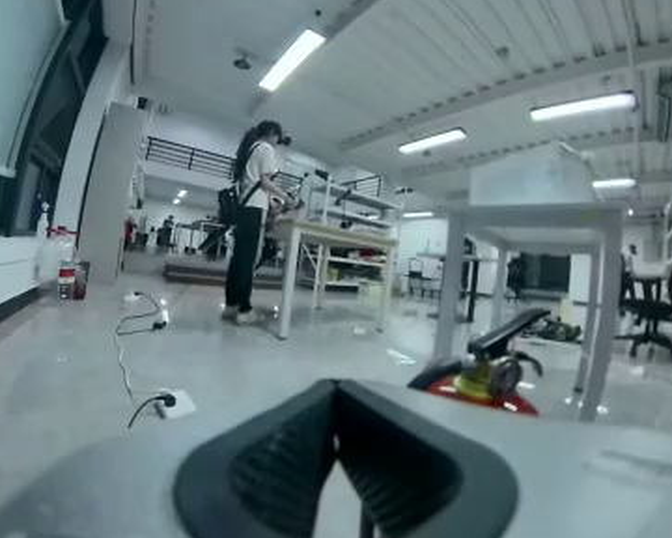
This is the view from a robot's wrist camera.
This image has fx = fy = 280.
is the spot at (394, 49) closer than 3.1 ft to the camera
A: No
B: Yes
A

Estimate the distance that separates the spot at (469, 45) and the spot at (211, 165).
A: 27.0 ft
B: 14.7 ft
B

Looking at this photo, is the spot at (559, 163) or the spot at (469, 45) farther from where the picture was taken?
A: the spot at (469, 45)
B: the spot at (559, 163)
A

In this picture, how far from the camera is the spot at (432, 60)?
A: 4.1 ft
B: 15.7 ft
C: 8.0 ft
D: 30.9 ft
C

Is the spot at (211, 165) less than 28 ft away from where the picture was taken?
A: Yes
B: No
A

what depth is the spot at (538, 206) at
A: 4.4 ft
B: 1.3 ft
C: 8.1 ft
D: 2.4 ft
D

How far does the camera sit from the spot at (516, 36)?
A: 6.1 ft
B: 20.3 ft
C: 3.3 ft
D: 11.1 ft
A

